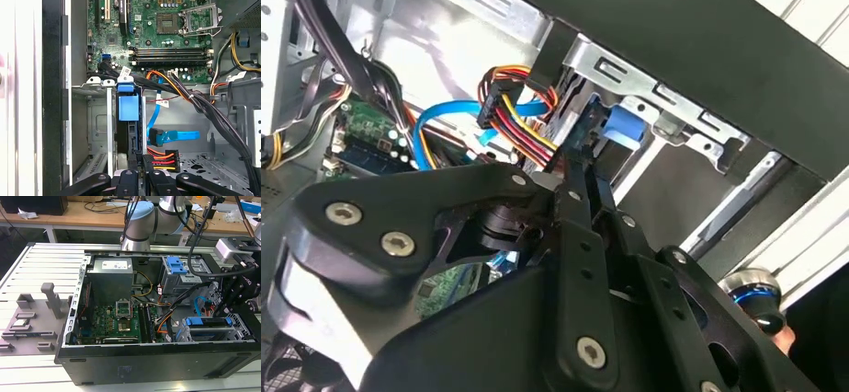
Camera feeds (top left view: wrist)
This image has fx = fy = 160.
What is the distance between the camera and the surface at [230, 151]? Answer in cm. 27.0 cm
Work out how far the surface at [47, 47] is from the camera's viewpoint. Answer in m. 0.158 m
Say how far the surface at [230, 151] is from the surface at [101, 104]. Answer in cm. 24.7 cm
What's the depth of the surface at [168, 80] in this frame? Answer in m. 0.267 m
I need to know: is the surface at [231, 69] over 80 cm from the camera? no
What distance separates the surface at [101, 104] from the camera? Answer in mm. 329 mm
